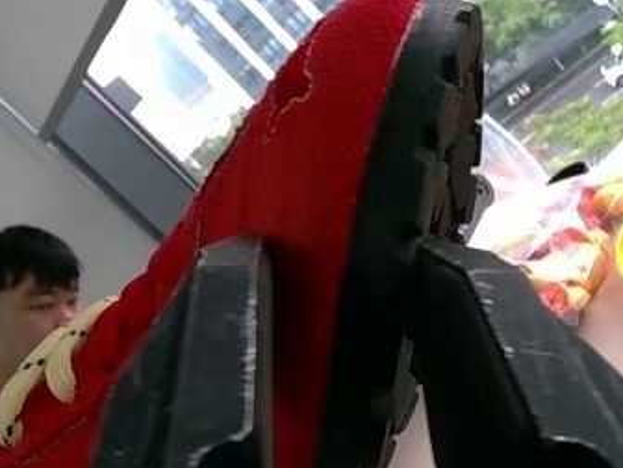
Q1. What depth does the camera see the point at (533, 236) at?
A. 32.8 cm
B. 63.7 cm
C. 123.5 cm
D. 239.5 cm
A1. B. 63.7 cm

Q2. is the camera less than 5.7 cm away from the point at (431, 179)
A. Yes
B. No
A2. B. No

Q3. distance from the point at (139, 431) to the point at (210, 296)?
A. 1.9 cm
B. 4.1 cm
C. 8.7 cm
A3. A. 1.9 cm

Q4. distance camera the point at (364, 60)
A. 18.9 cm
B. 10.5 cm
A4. B. 10.5 cm

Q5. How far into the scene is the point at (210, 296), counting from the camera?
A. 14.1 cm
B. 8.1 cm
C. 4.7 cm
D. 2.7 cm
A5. B. 8.1 cm

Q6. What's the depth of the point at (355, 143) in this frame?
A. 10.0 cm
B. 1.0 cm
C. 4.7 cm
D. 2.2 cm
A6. A. 10.0 cm

